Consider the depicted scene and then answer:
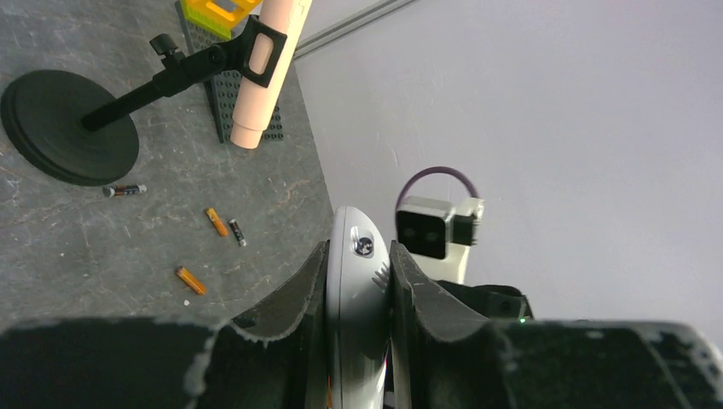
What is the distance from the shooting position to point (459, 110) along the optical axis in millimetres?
845

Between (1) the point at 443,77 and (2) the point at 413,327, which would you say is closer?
(2) the point at 413,327

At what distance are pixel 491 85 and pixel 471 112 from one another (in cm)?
7.1

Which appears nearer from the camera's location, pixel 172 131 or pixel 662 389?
pixel 662 389

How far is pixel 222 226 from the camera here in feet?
1.637

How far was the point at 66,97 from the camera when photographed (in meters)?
0.341

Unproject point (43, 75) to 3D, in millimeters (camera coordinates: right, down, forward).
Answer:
(-294, -118, 330)

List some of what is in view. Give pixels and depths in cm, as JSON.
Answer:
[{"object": "remote control", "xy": [361, 290], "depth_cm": 11.3}]

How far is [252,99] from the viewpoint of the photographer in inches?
11.86

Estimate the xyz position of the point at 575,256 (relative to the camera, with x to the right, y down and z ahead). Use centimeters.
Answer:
(43.1, 10.7, 75.7)

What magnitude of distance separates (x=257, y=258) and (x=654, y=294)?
0.750 m

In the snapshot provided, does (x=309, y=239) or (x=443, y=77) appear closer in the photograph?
(x=309, y=239)

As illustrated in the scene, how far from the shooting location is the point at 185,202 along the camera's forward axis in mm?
460

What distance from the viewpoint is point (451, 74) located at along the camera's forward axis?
854 millimetres

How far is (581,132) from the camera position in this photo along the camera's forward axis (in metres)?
0.761

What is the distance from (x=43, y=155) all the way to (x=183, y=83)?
0.136 meters

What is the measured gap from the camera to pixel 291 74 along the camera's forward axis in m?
0.882

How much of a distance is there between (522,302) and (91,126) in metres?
0.405
